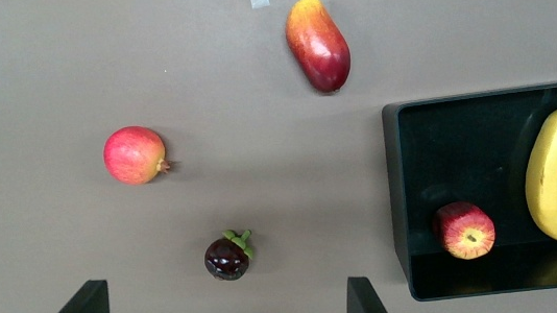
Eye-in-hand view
**If you packed items into a bag while scanning the picture left to right, would the red fruit at (132, 150) go in after the small dark purple fruit at (227, 256)?**
no

**As seen from the camera, a string stretched from the gripper to the red fruit at (132, 150) would run in which direction, left or right?**
left

**Suppose a haze effect is added that grows stronger toward the top of the picture; which of the red fruit at (132, 150) or the small dark purple fruit at (227, 256) looks hazier?**
the red fruit

**Which is safer from a crop that removes the top part of the photo, the red fruit at (132, 150) or the small dark purple fruit at (227, 256)?**
the small dark purple fruit

